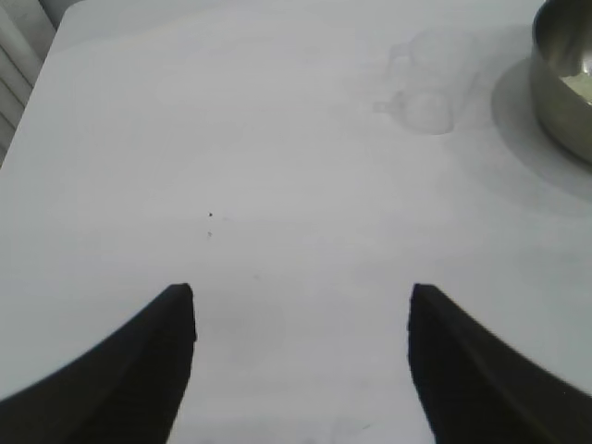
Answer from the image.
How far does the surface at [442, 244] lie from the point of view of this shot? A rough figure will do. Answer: 39 centimeters.
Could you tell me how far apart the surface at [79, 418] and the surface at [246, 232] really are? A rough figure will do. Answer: 33 centimeters.
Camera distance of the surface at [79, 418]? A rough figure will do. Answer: 7 centimeters.
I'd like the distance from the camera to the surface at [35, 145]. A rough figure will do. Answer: 46 centimeters.
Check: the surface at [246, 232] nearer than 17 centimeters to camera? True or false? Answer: False.
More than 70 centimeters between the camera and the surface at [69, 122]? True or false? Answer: False.
